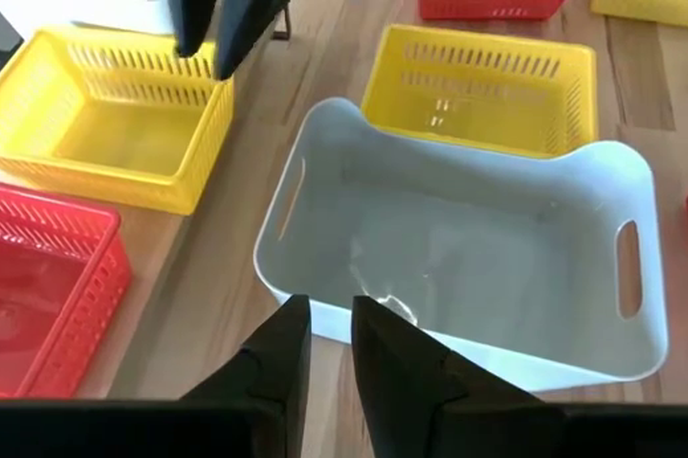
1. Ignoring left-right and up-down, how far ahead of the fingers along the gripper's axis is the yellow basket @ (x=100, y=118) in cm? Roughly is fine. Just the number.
30
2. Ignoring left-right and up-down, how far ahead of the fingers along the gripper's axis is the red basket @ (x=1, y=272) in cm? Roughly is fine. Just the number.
19
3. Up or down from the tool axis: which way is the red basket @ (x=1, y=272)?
down
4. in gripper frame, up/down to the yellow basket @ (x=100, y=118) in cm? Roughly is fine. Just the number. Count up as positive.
3
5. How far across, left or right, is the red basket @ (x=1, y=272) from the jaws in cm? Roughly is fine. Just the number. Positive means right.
-23
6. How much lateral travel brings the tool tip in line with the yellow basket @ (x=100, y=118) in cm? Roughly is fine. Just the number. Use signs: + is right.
-19
